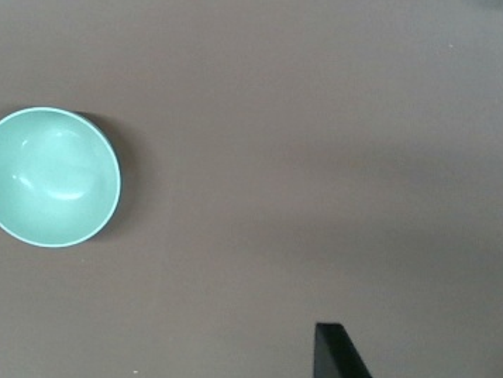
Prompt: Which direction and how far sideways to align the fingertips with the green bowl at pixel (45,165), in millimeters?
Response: Left by 137 millimetres.

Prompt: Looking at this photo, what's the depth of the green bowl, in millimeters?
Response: 552 millimetres.

